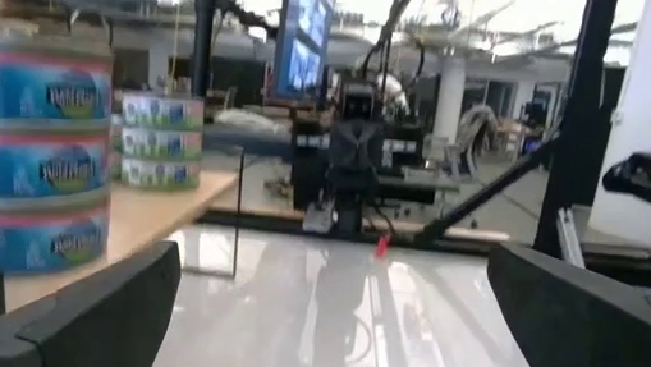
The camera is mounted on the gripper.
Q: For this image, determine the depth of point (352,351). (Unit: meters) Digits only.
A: 0.445
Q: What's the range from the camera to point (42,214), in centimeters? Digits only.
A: 21.0
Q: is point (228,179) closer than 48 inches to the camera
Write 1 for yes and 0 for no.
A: 1
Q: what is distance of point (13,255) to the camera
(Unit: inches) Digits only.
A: 8.2
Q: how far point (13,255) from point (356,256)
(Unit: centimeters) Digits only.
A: 55.3
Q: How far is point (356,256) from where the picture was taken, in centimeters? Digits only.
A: 71.0
